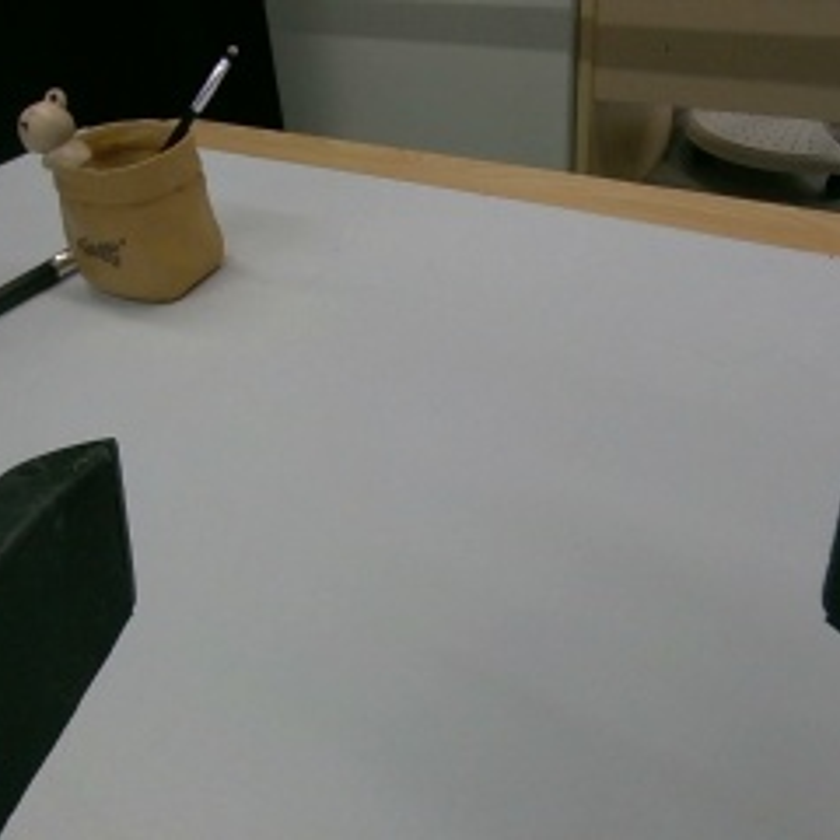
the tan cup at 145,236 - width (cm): 7.4
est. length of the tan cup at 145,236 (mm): 104
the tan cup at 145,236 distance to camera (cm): 39.1
